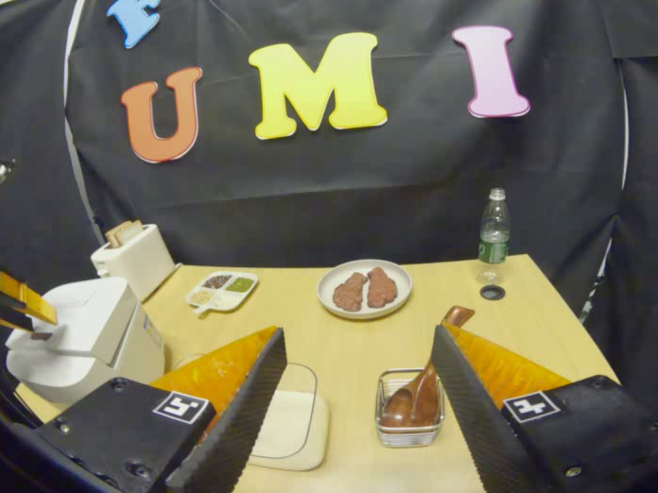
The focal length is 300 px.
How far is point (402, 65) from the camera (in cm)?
69.1
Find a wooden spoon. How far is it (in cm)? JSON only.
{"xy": [411, 409], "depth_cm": 25.2}
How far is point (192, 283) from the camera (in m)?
0.710
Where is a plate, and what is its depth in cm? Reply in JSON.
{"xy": [360, 265], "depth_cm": 69.6}
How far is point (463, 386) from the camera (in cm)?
9.3
